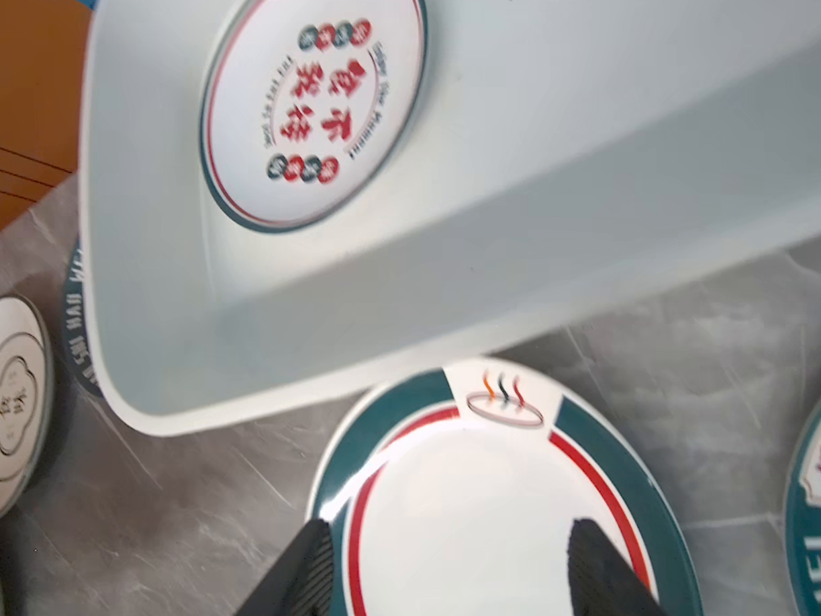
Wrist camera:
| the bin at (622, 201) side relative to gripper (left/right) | Right. |
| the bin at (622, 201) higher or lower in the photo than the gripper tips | Higher. |
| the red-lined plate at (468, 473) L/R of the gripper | Right. |
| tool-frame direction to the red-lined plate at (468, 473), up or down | Down. |
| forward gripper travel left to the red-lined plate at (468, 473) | 0.112 meters. |
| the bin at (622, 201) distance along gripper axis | 0.158 meters. |
